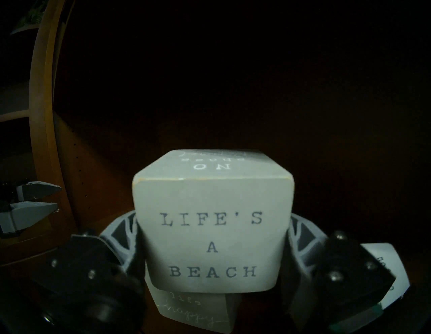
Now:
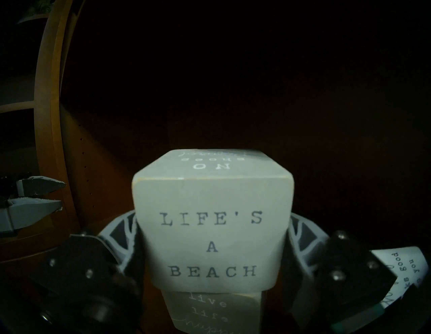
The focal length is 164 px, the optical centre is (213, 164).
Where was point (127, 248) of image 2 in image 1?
on the gripper
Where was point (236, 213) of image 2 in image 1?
moved
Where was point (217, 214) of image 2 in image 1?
moved
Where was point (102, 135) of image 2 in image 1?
[95, 140]
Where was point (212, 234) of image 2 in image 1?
moved
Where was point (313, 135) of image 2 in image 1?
[291, 135]
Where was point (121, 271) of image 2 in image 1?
on the gripper
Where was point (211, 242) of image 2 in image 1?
moved
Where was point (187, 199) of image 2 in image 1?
moved
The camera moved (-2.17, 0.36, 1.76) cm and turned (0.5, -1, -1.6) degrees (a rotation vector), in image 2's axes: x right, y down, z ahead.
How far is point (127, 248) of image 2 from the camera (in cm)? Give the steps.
Same point in image 1: it moves with the camera, so can't triangulate
Estimated depth ~ 7.3 cm
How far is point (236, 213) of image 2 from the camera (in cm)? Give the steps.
Same point in image 1: it moved, so can't triangulate
Estimated depth ~ 7.9 cm
